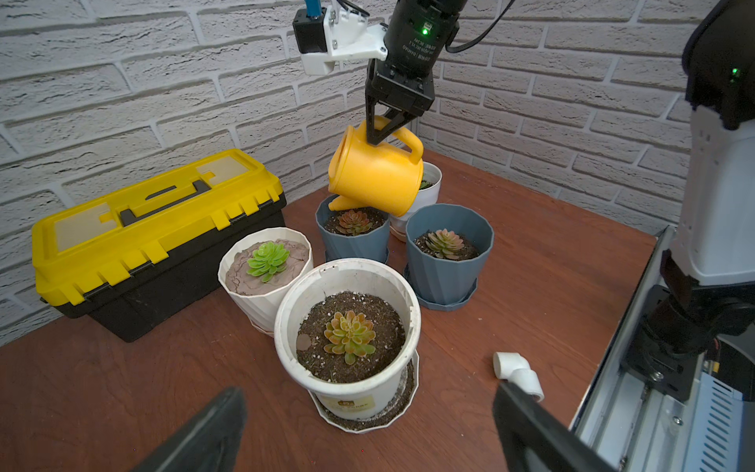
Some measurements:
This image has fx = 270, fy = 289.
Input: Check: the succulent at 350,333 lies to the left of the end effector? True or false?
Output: true
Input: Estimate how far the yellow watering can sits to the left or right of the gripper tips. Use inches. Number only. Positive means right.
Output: +0.1
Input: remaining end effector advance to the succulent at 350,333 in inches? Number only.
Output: 6.7
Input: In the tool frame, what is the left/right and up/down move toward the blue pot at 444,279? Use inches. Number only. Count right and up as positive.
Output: (+4.4, -5.6)
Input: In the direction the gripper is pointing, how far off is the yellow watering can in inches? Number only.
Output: 11.7
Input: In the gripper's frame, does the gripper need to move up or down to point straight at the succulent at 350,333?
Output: down
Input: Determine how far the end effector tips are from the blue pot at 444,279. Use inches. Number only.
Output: 13.1
